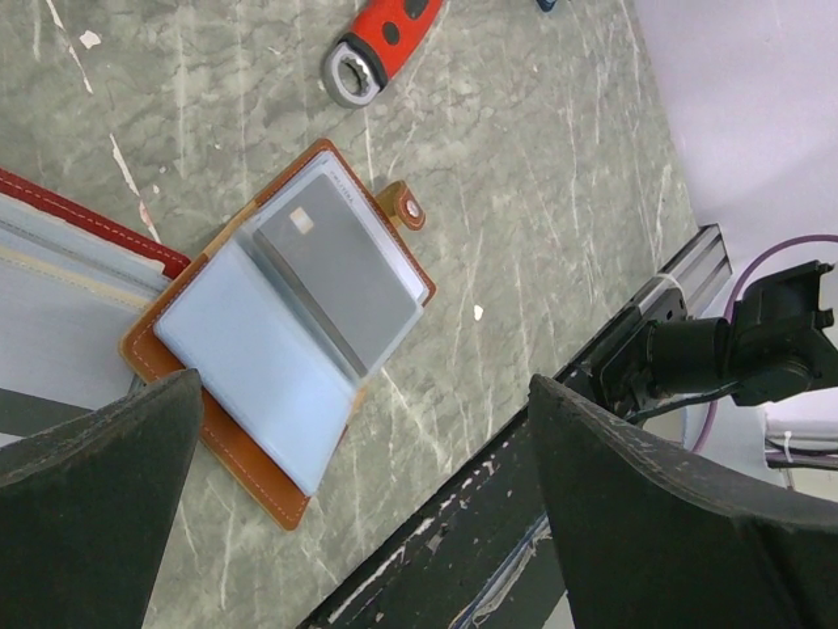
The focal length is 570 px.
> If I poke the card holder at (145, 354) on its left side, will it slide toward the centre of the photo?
yes
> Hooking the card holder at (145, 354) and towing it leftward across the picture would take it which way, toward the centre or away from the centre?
away from the centre
